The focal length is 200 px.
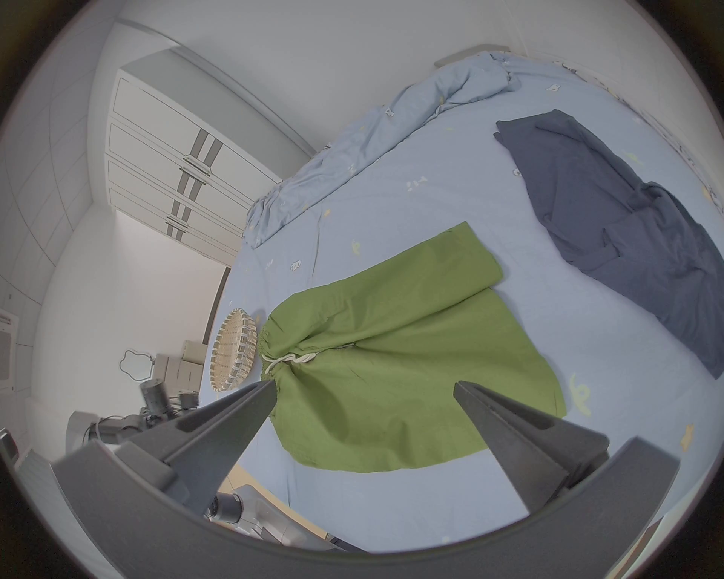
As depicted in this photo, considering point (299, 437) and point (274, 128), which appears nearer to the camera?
point (299, 437)

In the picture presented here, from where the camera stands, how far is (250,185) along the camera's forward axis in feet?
3.905

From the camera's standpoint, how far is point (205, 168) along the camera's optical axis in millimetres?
997

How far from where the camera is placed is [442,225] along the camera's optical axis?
317 millimetres

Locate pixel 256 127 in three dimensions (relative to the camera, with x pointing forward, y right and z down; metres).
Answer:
(1.038, -0.748, -1.155)

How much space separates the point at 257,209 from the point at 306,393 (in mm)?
1109

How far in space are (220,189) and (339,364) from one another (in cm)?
160.9

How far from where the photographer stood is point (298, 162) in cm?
133.1

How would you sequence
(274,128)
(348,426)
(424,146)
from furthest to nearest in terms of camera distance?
1. (274,128)
2. (424,146)
3. (348,426)

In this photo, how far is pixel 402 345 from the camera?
268mm

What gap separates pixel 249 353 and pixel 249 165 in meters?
1.210

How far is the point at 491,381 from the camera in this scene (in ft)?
0.574

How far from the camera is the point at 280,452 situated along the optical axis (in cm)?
33.4

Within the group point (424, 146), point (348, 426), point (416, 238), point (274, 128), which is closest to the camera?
point (348, 426)

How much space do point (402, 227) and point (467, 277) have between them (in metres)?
0.185

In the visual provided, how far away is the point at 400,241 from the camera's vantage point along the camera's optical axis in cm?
36.3

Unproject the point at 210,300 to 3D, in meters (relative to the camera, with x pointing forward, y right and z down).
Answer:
(3.029, -2.742, 0.196)

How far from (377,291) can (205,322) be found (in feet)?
12.763

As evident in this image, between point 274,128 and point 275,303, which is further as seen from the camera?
point 274,128

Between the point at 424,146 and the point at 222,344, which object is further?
the point at 222,344

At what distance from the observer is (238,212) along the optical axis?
1.412 metres

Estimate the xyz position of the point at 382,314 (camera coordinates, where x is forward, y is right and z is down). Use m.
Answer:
(0.281, 0.030, 0.036)

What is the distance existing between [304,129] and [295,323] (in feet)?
5.402
